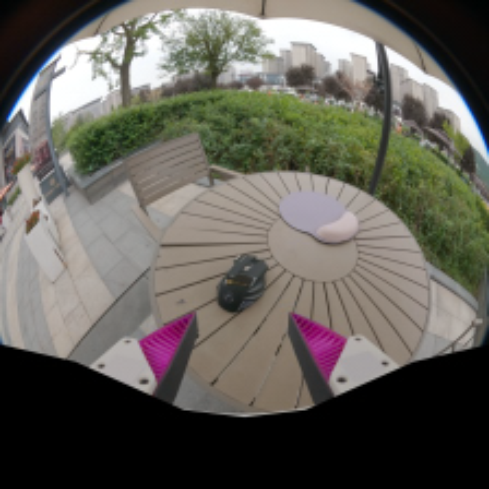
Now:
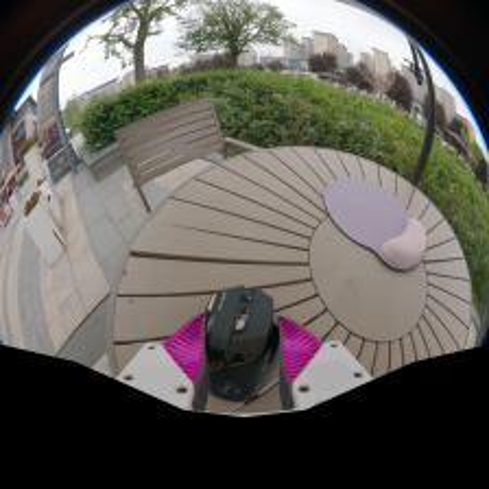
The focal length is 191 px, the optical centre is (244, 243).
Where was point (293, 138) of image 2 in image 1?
[269, 159]
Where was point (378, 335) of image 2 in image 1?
[314, 277]
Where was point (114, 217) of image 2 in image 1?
[112, 236]
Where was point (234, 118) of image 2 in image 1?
[216, 143]
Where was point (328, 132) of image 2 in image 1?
[300, 150]
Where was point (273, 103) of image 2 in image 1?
[251, 126]
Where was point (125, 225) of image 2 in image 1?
[123, 244]
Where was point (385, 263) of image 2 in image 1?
[318, 239]
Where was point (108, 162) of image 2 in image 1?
[100, 185]
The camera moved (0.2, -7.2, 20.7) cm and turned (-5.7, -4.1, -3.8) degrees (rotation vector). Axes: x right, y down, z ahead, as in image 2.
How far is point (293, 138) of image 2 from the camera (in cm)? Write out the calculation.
In image 1: (269, 159)
Lens distortion: too large to triangulate
Estimated depth ≈ 163.9 cm
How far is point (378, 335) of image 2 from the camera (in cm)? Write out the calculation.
In image 1: (314, 277)
Lens distortion: too large to triangulate
Estimated depth ≈ 17.6 cm
